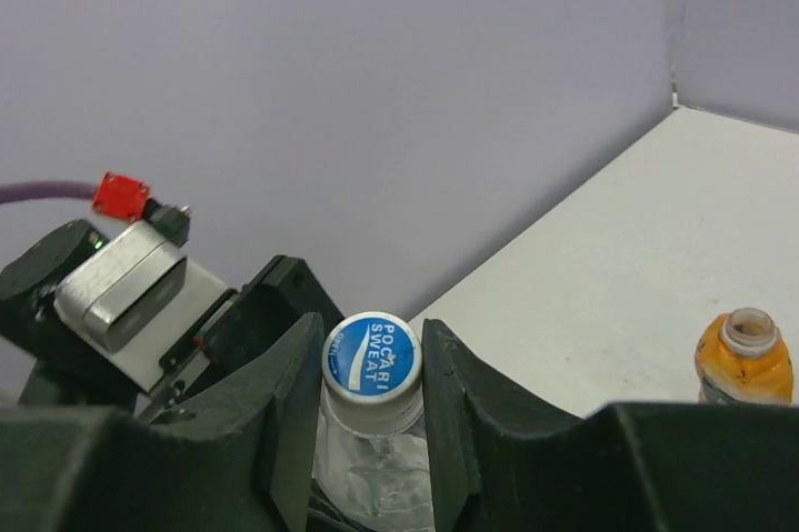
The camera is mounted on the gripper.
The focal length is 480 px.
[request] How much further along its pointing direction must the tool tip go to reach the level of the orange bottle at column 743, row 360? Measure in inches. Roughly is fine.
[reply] 3 inches.
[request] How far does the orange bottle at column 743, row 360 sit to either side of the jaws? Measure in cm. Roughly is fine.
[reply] Right by 26 centimetres.
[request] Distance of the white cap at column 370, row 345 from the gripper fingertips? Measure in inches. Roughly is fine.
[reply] 1 inch.
